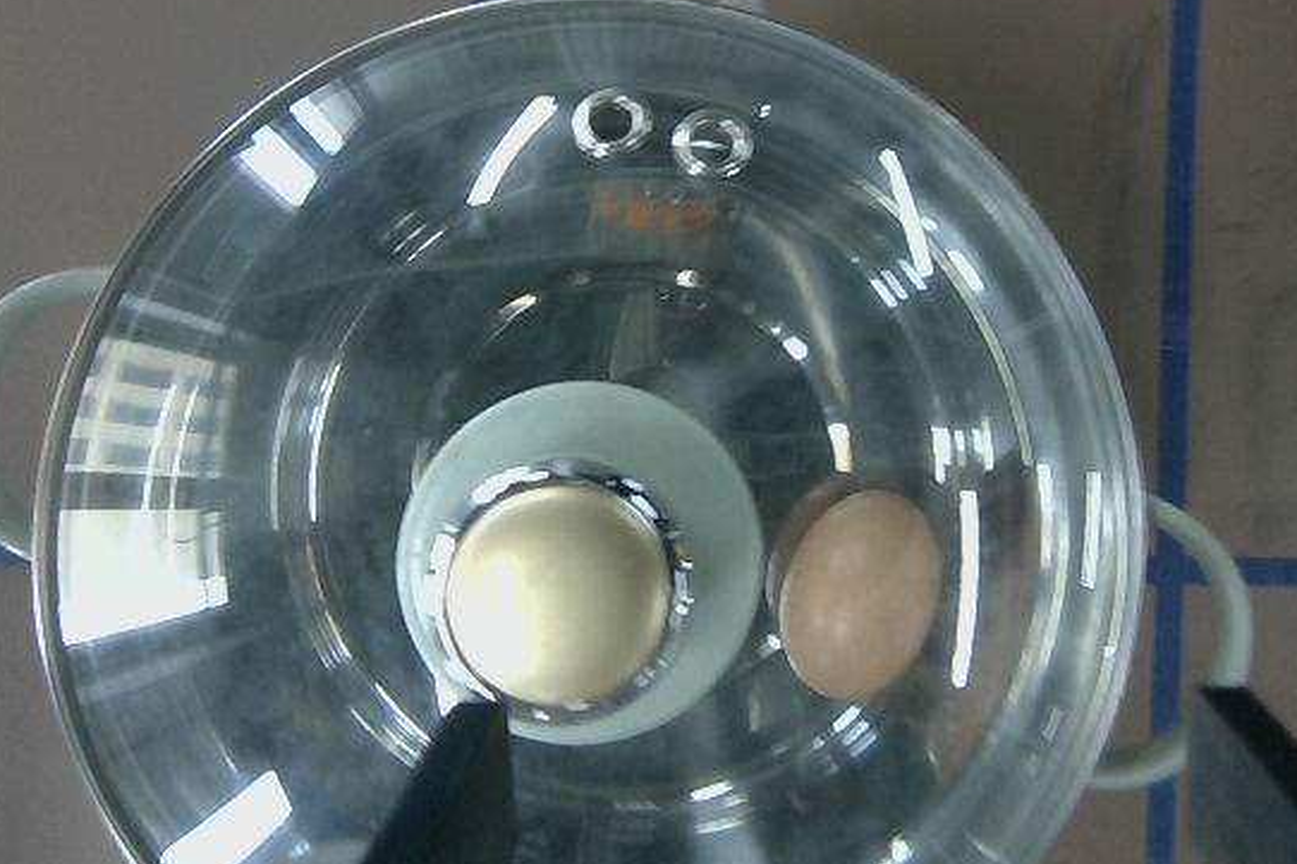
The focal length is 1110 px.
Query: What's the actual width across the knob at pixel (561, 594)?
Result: Approx. 3.7 cm
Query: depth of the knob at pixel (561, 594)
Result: Approx. 18.2 cm
